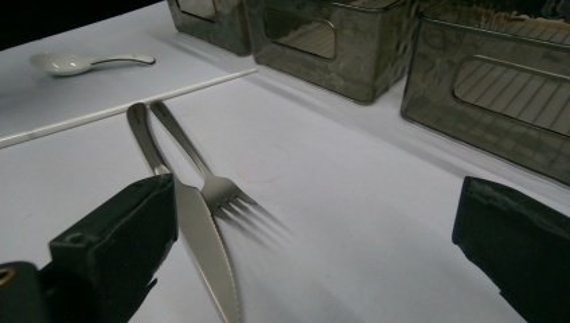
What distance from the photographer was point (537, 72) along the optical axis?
0.506ft

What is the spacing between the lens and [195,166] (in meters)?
0.216

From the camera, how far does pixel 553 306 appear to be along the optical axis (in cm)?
6.2

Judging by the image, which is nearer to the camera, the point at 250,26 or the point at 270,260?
the point at 270,260

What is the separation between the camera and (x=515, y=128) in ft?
0.582

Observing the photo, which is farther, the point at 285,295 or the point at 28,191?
the point at 28,191

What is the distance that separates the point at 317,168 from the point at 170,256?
10.7 cm

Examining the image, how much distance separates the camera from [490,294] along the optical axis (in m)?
0.135

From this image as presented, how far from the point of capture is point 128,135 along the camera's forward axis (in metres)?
0.252

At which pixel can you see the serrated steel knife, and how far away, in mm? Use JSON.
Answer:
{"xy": [202, 242], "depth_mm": 168}

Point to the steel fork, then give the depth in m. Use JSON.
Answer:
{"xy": [202, 172], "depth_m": 0.209}

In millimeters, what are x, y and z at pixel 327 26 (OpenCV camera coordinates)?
(36, -113, 244)

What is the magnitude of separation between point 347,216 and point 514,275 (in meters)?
0.105

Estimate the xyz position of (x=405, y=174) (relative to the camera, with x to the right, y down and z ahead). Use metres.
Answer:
(0.079, 0.008, 0.191)

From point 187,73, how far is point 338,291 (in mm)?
276

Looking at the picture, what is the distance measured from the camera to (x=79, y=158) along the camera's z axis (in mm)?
238

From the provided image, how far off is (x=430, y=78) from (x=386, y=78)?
5.3 cm

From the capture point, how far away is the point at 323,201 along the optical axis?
0.599 feet

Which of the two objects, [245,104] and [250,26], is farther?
[250,26]
